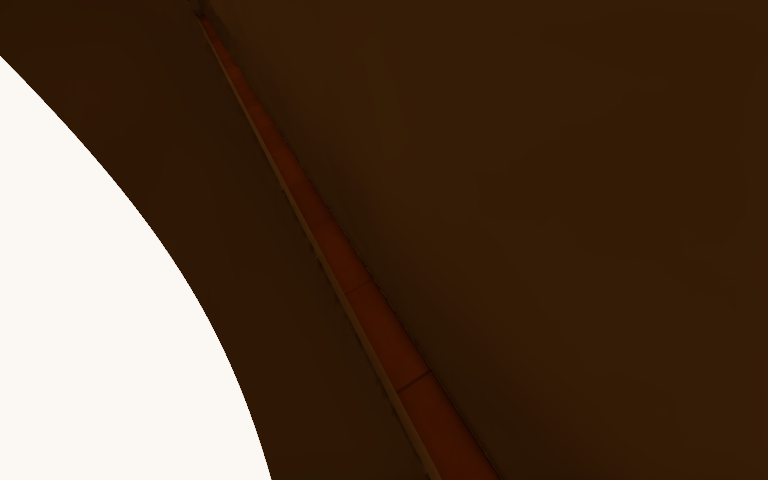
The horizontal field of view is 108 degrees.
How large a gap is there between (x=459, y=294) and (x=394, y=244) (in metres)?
0.168

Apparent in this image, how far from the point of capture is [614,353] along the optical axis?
148mm

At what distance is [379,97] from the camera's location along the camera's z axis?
255mm

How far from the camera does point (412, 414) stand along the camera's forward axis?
0.615 m

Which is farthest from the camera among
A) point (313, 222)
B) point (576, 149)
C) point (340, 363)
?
point (313, 222)

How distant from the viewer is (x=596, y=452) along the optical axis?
206 mm

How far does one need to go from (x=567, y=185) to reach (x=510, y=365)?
0.207 metres

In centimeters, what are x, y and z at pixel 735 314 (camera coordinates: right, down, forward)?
(11.9, 2.5, 9.4)

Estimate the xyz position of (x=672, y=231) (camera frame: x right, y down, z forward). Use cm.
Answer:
(10.3, -0.3, 9.9)

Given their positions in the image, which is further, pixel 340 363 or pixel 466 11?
pixel 466 11

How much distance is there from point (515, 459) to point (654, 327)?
396 mm

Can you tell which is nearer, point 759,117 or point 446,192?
point 759,117

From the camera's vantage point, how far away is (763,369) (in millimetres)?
94

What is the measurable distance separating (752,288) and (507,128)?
0.344ft

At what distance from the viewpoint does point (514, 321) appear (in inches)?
8.83

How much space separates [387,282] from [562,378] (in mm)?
481

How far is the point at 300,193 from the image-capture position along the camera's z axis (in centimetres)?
114.2

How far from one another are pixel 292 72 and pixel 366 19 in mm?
393

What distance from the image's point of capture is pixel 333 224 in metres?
1.009

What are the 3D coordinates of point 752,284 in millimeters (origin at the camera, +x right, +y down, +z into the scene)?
(115, 14, 86)

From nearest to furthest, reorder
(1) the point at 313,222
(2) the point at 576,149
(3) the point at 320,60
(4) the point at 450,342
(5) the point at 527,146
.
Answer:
(2) the point at 576,149 < (5) the point at 527,146 < (3) the point at 320,60 < (4) the point at 450,342 < (1) the point at 313,222

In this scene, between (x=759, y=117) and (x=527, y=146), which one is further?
(x=527, y=146)

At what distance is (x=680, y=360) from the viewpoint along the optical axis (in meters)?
0.118
